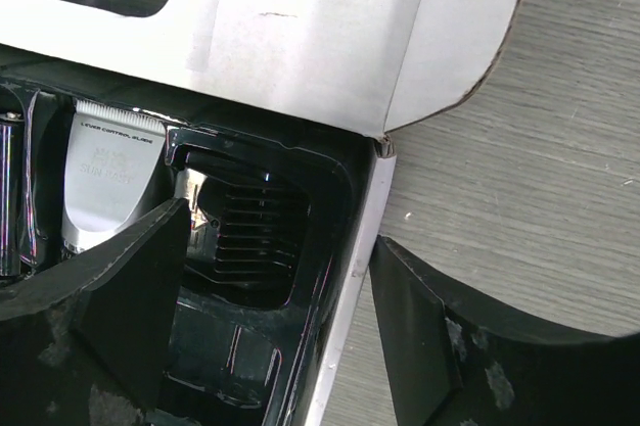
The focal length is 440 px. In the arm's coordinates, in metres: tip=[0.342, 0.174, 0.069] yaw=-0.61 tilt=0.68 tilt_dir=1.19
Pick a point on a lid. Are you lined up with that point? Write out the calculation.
Lid: at (345, 38)
Spot straight below the gripper: (277, 236)
Offset right in the picture ≈ 0.022 m
Offset up in the picture ≈ 0.064 m
Picture right, in the arm's axes = (cos(yaw), sin(yaw)) = (cos(-0.61), sin(-0.61)) = (0.820, -0.573)
Picture up, in the arm's axes = (-sin(yaw), cos(yaw)) = (0.573, 0.820)
Move = offset right × picture right + offset up × picture up = 0.022 × (0.820, -0.573) + 0.064 × (0.573, 0.820) = (0.055, 0.040) m
New position = tip + move = (0.342, 0.174) + (0.055, 0.040) = (0.397, 0.214) m
Length of the move = √(0.055² + 0.040²) = 0.068 m
Lined up (within 0.02 m)? 0.068 ≥ 0.02, so no
